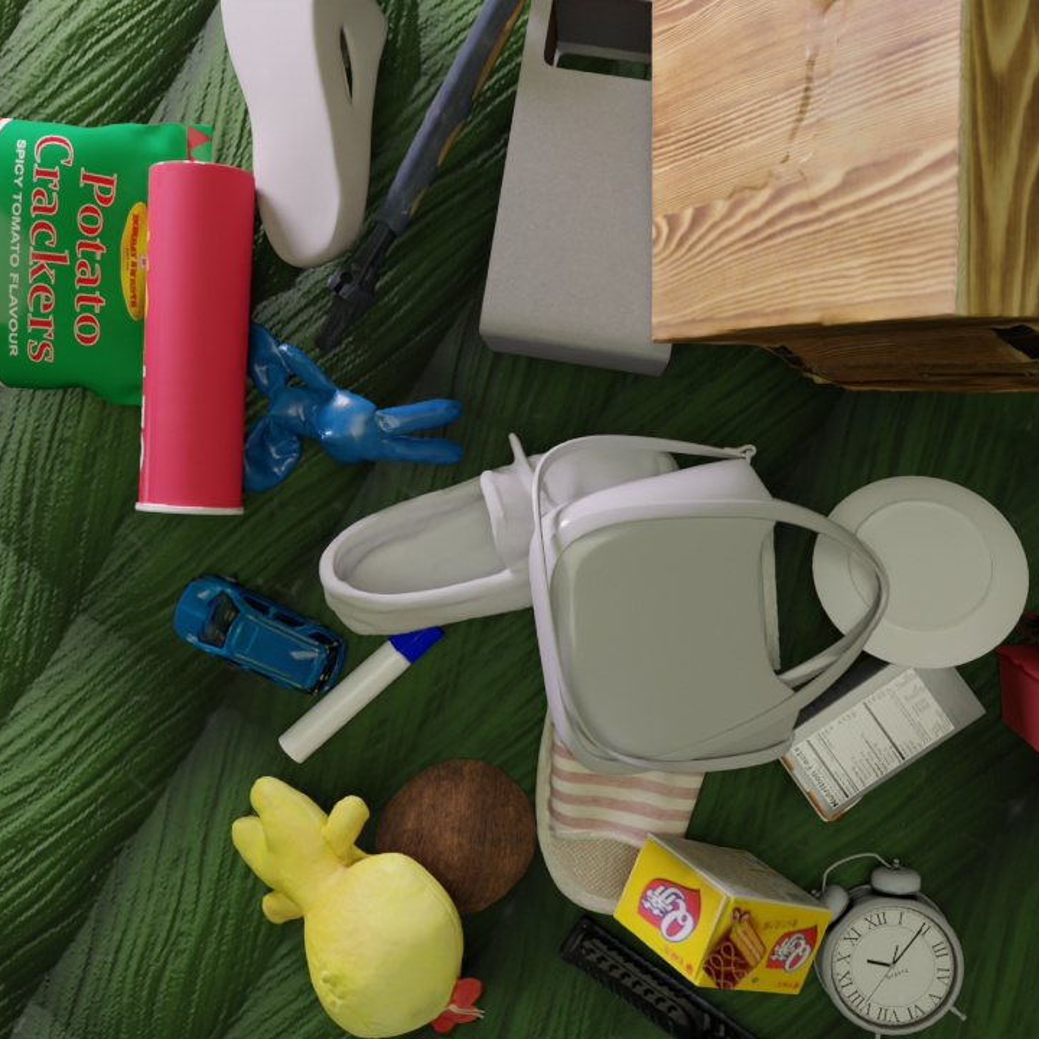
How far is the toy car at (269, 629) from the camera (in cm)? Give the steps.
Edges: (179, 597), (338, 676)
Actual span across the view ≈ 12.1 cm
Span in the image = √((338 - 179)² + (676 - 597)²) = 178 px
Focal length ≈ 1320 px
Depth = focal length × actual span / span in the image = 1320 × 12.1 / 178 = 89.7 cm
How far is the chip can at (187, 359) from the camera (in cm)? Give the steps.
Edges: (203, 161), (190, 513)
Actual span across the view ≈ 22.9 cm
Span in the image = √((203 - 190)² + (513 - 161)²) = 352 px
Depth = focal length × actual span / span in the image = 1320 × 22.9 / 352 = 85.9 cm
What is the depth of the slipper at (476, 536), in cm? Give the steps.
Edges: (350, 629), (670, 455)
Actual span across the view ≈ 23.8 cm
Span in the image = √((670 - 350)² + (629 - 455)²) = 364 px
Depth = focal length × actual span / span in the image = 1320 × 23.8 / 364 = 86.3 cm
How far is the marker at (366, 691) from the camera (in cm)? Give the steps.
Edges: (289, 758), (436, 626)
Actual span across the view ≈ 13.4 cm
Span in the image = √((436 - 289)² + (758 - 626)²) = 198 px
Depth = focal length × actual span / span in the image = 1320 × 13.4 / 198 = 89.3 cm
